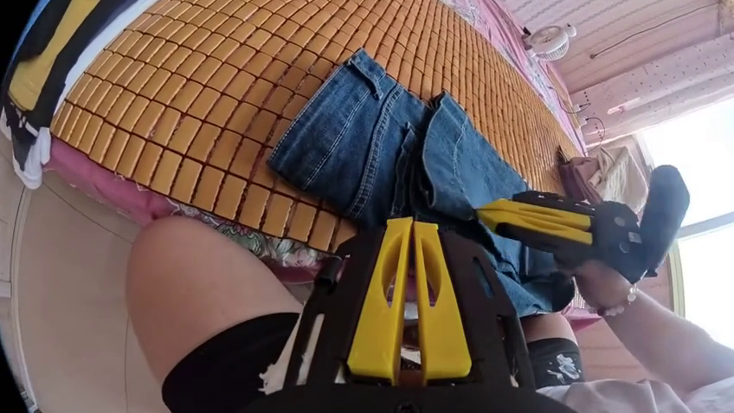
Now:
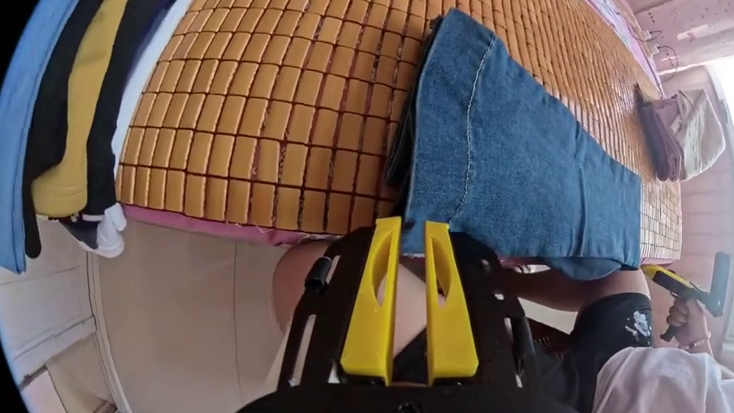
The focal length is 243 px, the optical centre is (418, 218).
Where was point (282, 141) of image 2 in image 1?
[183, 114]
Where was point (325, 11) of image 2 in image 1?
[260, 24]
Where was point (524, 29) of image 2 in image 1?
[442, 77]
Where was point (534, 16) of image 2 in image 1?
[457, 70]
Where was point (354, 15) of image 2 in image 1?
[282, 31]
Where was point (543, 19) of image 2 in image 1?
[465, 74]
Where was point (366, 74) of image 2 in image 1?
[273, 77]
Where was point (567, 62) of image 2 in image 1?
[483, 113]
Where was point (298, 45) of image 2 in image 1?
[227, 44]
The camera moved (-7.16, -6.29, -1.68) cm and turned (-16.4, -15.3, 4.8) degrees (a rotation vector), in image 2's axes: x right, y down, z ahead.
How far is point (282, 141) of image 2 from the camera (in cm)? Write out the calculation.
Same point in image 1: (183, 114)
Lens distortion: too large to triangulate
Depth ≈ 20.0 cm
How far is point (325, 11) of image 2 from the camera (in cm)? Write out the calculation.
Same point in image 1: (260, 24)
Lens distortion: too large to triangulate
Depth ≈ 21.0 cm
